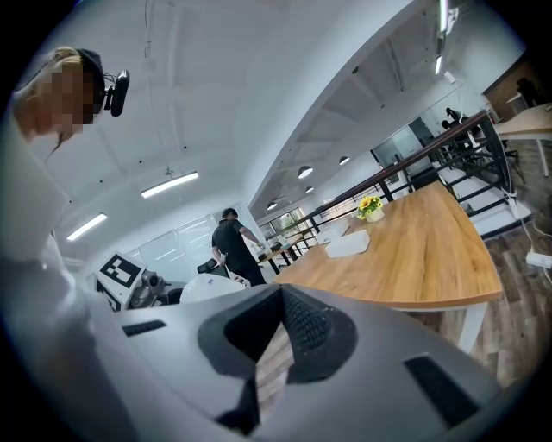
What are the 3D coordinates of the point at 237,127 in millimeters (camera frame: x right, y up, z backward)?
(-1007, 2218, -2629)

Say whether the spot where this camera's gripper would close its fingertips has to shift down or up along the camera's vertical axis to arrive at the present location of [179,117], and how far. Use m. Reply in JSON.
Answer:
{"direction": "up", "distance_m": 2.025}

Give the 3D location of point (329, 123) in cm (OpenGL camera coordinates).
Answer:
(186.8, 367.8, -411.0)

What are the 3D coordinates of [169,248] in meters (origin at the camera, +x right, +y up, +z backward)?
(-2.875, -0.722, -2.750)

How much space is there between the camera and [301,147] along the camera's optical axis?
470.8 cm

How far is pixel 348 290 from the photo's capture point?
1.191ft

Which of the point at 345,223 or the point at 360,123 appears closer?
the point at 345,223

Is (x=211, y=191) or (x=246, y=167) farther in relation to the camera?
(x=211, y=191)

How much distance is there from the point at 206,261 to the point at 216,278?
3532 mm

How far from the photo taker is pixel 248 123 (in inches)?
92.03

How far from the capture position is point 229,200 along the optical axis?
3738mm

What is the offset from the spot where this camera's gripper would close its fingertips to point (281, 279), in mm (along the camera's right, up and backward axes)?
(18, -320, -676)

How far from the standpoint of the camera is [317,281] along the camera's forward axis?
1.742 feet

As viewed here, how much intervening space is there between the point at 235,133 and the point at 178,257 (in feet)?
11.407

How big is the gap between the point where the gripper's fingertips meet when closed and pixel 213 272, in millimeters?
2358

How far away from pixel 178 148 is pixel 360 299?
3.743 m

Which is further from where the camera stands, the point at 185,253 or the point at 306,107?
the point at 185,253

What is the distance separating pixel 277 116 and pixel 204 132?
5.859 feet

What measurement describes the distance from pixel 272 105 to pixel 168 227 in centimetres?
371.1

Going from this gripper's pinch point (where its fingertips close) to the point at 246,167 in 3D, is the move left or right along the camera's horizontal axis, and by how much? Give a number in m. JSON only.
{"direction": "left", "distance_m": 0.875}

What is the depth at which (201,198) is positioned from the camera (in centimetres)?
341.2

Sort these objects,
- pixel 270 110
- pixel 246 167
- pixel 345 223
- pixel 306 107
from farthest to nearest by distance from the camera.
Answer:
pixel 246 167 > pixel 270 110 > pixel 306 107 > pixel 345 223

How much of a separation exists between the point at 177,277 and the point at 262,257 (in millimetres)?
2569

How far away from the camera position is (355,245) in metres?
0.546

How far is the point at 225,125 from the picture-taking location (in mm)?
2497

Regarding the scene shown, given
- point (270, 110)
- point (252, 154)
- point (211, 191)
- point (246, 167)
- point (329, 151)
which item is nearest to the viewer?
point (270, 110)

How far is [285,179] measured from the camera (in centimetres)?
619.0
